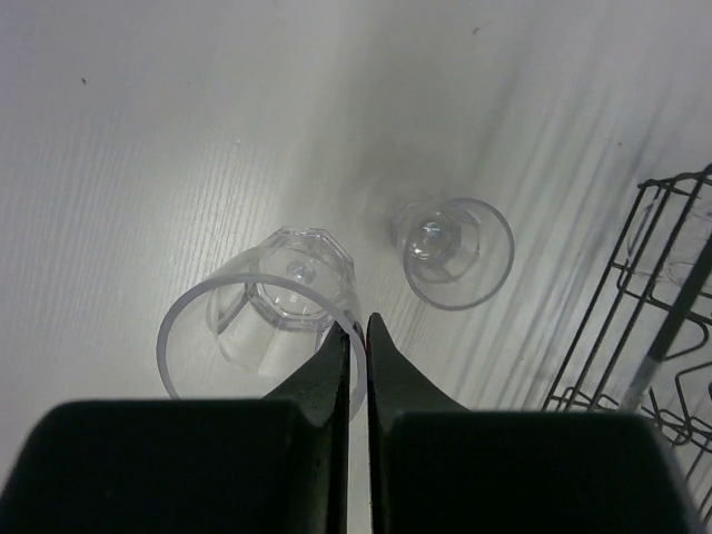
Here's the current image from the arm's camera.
Of the two, the point at 614,366 and the point at 327,239, the one nearest the camera is the point at 327,239.
The point at 485,81 appears at a camera distance of 29 cm.
The distance of the point at 75,181 from the point at 327,239 is about 16 cm.
Of the point at 151,191 and the point at 619,314, the one nearer the lens is the point at 151,191.
The distance from the camera to the point at 75,181 is 27 cm.
